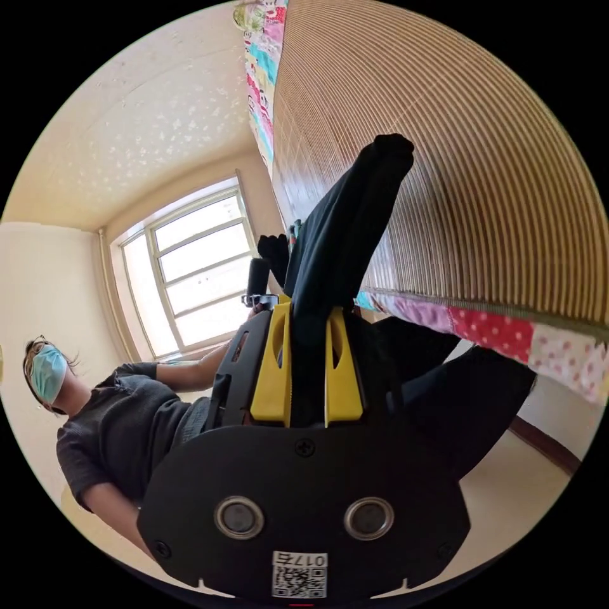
Between point (189, 301) and point (207, 172), the one closer to the camera is point (207, 172).
By my estimate, point (226, 305) is 2.22 m from the camera.
The estimated depth of point (179, 280) from the camera is 2.04 m.
Straight-line distance, point (189, 301) to point (226, 305): 0.52 m.
Seen from the camera, point (199, 291) lies at a depth of 2.13 m.
In this image, the depth of point (226, 206) is roughly 1.96 m.
In the real scene, point (179, 280) and point (196, 307) are separated by 0.45 m, point to point.
